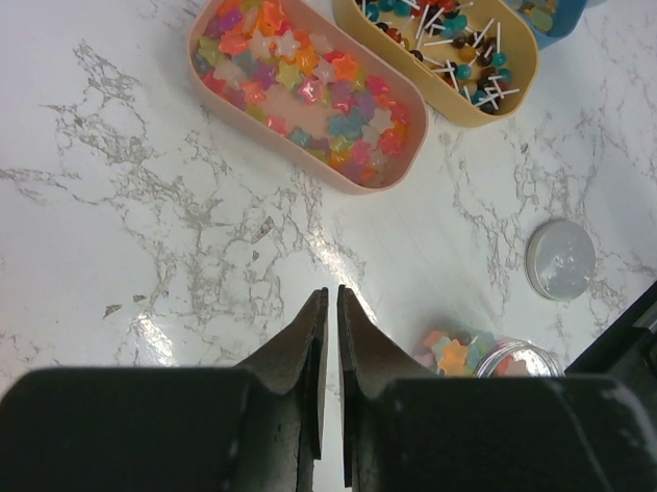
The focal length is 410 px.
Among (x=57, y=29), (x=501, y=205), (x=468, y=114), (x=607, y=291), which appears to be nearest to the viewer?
(x=57, y=29)

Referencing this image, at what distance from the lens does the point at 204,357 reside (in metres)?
0.321

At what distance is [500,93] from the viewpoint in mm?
374

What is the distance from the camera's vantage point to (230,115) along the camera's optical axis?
11.93 inches

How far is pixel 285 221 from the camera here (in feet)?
1.118

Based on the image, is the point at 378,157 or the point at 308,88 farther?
the point at 378,157

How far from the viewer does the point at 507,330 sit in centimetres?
40.9

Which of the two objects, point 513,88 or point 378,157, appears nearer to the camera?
point 378,157

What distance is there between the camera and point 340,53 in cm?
33.2

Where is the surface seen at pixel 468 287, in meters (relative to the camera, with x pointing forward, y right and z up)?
(0.395, 0.136, -0.041)

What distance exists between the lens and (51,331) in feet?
0.948

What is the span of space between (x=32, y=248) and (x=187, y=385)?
319 mm

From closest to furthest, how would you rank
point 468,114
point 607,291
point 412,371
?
point 412,371, point 468,114, point 607,291

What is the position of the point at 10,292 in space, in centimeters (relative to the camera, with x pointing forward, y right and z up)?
(28.2, -21.9, -3.2)

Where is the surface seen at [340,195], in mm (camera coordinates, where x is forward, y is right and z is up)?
(356, 11, 44)

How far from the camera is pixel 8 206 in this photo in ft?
0.925

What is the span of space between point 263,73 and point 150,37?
88 mm

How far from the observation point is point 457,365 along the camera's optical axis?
333mm

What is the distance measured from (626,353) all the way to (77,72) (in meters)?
0.603

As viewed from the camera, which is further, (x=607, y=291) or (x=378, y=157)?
(x=607, y=291)

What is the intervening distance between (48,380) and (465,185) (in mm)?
399

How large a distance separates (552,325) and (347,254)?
0.805 ft
